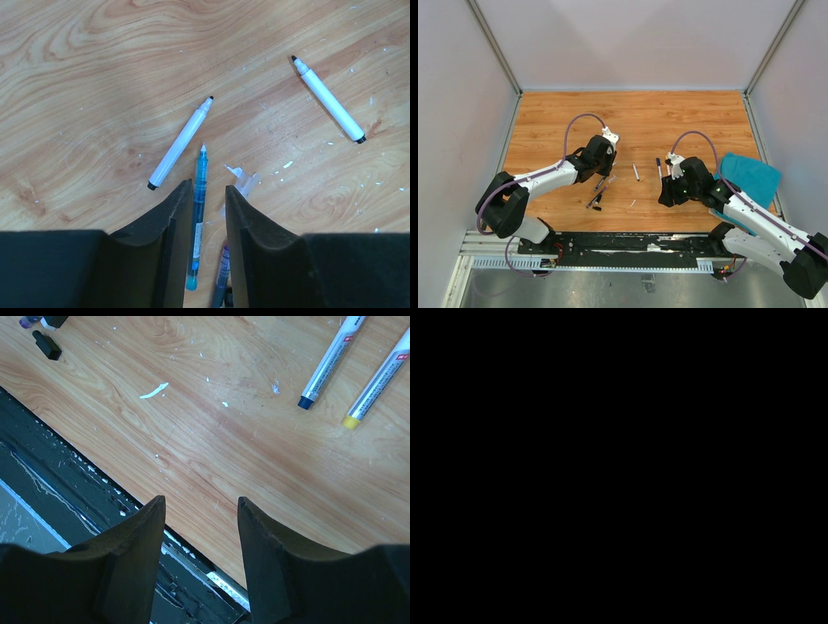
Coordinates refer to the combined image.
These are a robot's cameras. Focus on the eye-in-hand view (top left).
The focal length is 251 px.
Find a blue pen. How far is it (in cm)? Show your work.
Location: (198, 212)
Edges: (191, 290), (203, 143)
Apparent size = √((203 − 191)² + (290 − 143)²) = 147 px
Physical size ≈ 12.1 cm
Distance from the camera = focal length × physical size ÷ apparent size = 251 × 12.1 ÷ 147 = 20.7 cm
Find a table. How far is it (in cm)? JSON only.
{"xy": [96, 77], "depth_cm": 18.9}
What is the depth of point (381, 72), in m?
0.194
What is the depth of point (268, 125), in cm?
19.7
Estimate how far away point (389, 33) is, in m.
0.190
